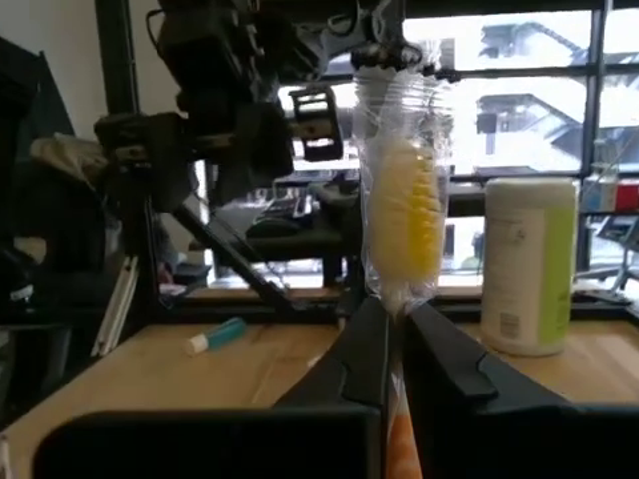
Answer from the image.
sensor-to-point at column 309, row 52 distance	41.6cm.
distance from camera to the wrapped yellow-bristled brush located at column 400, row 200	10.8cm.
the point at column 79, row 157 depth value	125.9cm.
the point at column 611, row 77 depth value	314.7cm.
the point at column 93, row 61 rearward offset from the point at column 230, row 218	203.4cm.
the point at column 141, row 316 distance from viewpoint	68.7cm.
